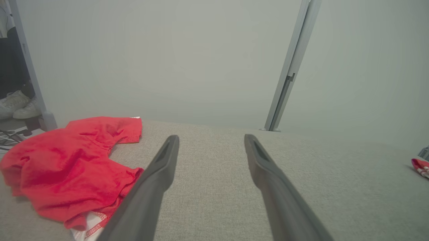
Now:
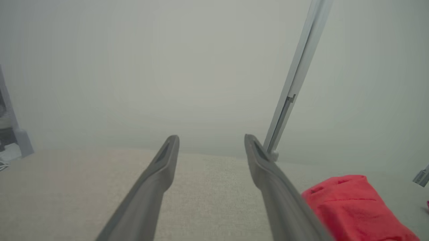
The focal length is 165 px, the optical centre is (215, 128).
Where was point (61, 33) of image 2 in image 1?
[82, 22]
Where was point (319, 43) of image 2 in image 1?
[316, 22]
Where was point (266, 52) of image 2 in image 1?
[265, 33]
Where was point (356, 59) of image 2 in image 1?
[353, 37]
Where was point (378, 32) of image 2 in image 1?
[373, 10]
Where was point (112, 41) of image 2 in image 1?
[127, 28]
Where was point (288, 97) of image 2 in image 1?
[288, 77]
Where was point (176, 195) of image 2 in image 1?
[188, 146]
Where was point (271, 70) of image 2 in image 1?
[271, 50]
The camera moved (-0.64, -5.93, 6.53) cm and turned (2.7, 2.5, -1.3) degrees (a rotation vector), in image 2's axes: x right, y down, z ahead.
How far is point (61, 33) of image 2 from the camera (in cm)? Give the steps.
Match in image 1: (82, 22)
Lens distortion: too large to triangulate
Depth by eye: about 44.8 cm
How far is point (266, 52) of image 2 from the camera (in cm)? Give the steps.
Match in image 1: (265, 33)
Lens distortion: small
With the camera's turn undone = (265, 33) rotated by (-2.7, -2.5, 1.3) degrees = (258, 45)
Parallax in x = 258 - 266 = -8 px, too small to triangulate
Depth by eye: about 54.7 cm
